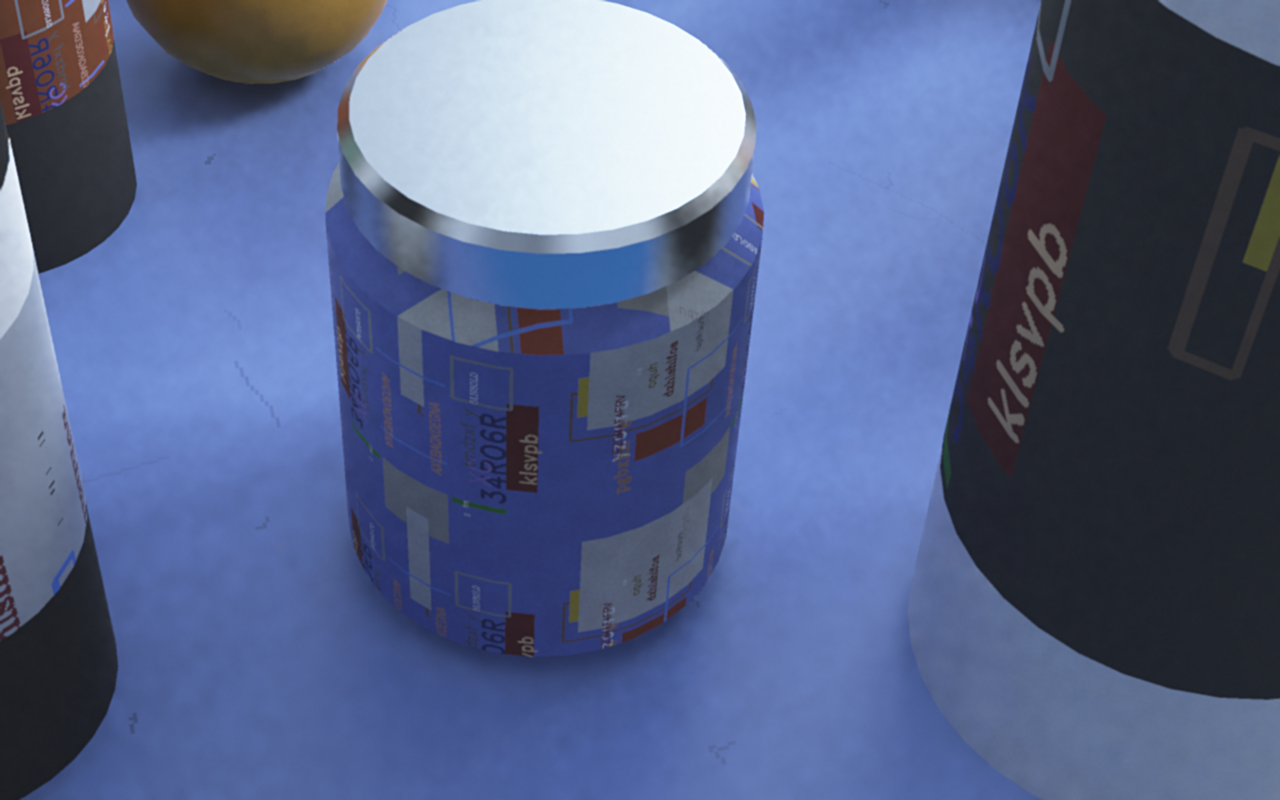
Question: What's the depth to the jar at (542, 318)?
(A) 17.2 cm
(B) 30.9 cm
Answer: B

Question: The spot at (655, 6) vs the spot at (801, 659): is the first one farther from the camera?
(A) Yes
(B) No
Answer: A

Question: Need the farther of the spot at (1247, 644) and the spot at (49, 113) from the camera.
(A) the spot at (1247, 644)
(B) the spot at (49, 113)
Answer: B

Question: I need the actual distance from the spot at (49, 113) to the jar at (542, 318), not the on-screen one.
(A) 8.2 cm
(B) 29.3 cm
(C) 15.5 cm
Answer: C

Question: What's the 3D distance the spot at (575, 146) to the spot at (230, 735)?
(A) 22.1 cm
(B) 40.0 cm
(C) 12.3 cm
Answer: C

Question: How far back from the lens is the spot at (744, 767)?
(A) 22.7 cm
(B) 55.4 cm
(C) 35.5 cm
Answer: C

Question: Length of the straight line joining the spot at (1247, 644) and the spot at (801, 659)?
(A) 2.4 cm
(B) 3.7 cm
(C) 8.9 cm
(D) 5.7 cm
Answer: C

